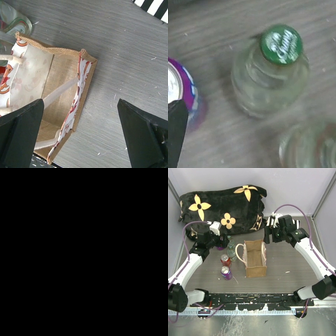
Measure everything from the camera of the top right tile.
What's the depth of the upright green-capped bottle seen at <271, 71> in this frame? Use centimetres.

19.3 cm.

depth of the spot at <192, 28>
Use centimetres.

35.3 cm.

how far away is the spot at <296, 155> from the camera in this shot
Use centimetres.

22.0 cm.

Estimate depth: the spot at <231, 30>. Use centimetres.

35.5 cm.

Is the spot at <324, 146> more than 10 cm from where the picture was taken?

Yes.

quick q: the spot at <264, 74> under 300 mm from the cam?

Yes.

